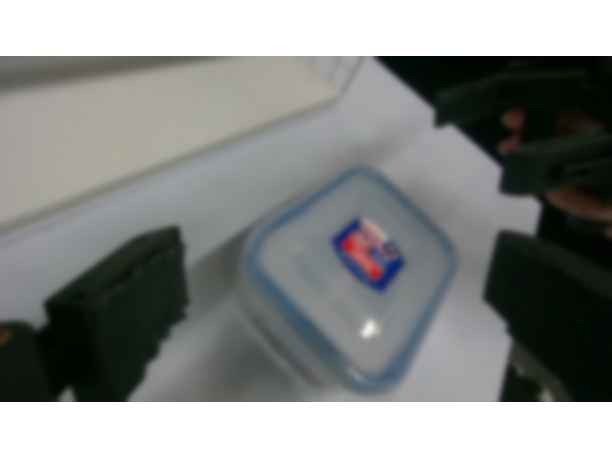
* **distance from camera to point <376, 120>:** 35.2 centimeters
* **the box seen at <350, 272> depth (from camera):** 15.2 centimeters
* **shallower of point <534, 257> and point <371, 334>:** Point <534, 257>
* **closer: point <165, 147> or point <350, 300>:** Point <350, 300>
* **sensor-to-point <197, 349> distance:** 15.3 centimeters
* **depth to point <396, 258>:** 17.0 centimeters
